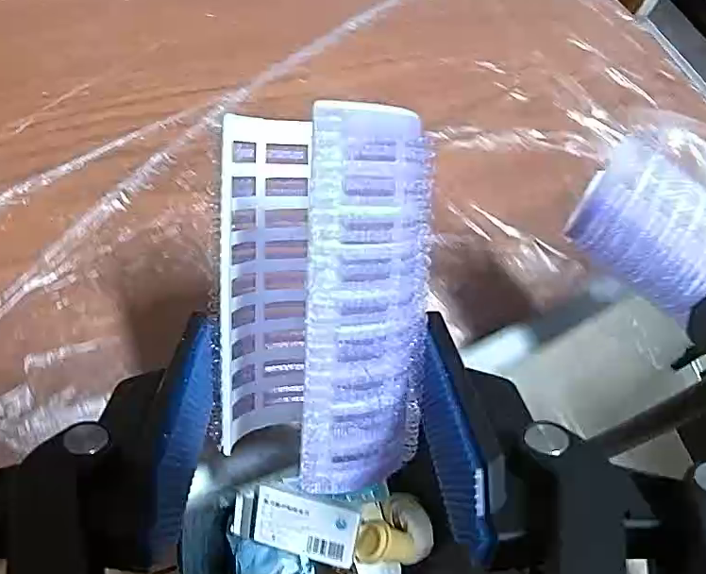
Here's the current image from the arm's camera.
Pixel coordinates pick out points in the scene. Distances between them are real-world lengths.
The distance separating the point at (419,65) and the point at (137,167) is roughly 160 mm.
The depth of the point at (98,75) is 223 mm.
The direct distance between the point at (193,200) and the point at (613,44) works out to 336 mm.
Taking depth into account, the point at (222,102) and the point at (215,22) are 58 mm apart.
The camera is separated from the point at (215,22) by 261 mm.
